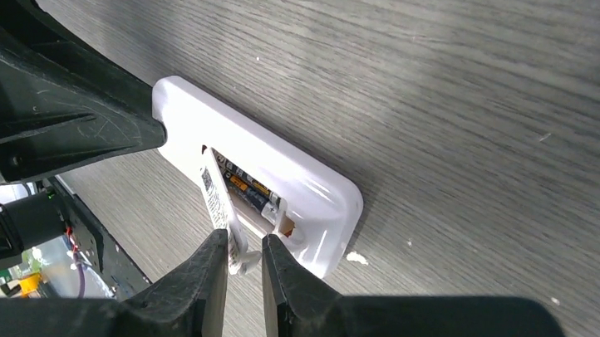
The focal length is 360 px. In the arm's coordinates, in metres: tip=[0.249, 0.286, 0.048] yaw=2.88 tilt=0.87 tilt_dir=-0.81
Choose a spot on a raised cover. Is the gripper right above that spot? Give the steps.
Raised cover: at (217, 195)
Going straight down, the gripper lands at: (243, 236)
Offset right in the image ≈ -0.021 m
Offset up in the image ≈ 0.010 m
Image right, in the arm's axes = (cos(yaw), sin(yaw)) = (cos(2.88), sin(2.88)) = (-0.966, 0.259)
Image up, in the arm's axes = (-sin(yaw), cos(yaw)) = (-0.259, -0.966)
Move = offset right × image right + offset up × image up = -0.021 × (-0.966, 0.259) + 0.010 × (-0.259, -0.966) = (0.018, -0.015) m
Goal = tip + move = (0.249, 0.286) + (0.018, -0.015) = (0.267, 0.271) m
Length of the move = √(0.018² + (-0.015)²) = 0.023 m
Lined up (within 0.02 m)? 0.023 ≥ 0.02, so no
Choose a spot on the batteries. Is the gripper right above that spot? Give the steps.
Batteries: at (250, 193)
Going straight down, the gripper lands at: (243, 236)
Offset right in the image ≈ -0.014 m
Offset up in the image ≈ 0.010 m
Image right, in the arm's axes = (cos(yaw), sin(yaw)) = (cos(2.88), sin(2.88)) = (-0.966, 0.259)
Image up, in the arm's axes = (-sin(yaw), cos(yaw)) = (-0.259, -0.966)
Move = offset right × image right + offset up × image up = -0.014 × (-0.966, 0.259) + 0.010 × (-0.259, -0.966) = (0.011, -0.013) m
Goal = tip + move = (0.249, 0.286) + (0.011, -0.013) = (0.260, 0.273) m
Length of the move = √(0.011² + (-0.013)²) = 0.017 m
Lined up (within 0.02 m)? 0.017 < 0.02, so yes
